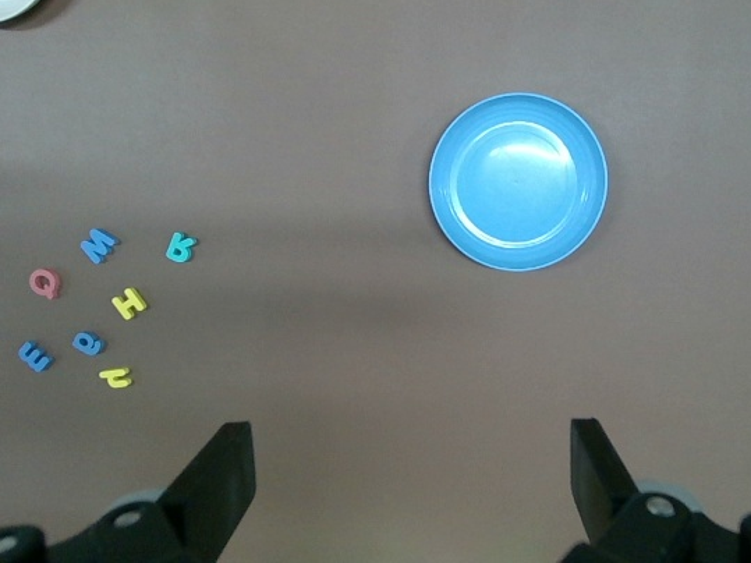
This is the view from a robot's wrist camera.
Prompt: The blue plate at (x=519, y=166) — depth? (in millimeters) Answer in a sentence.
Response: The distance from the camera to the blue plate at (x=519, y=166) is 613 millimeters.

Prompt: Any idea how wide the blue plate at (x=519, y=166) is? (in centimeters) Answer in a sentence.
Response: The blue plate at (x=519, y=166) is roughly 19.6 centimeters across.

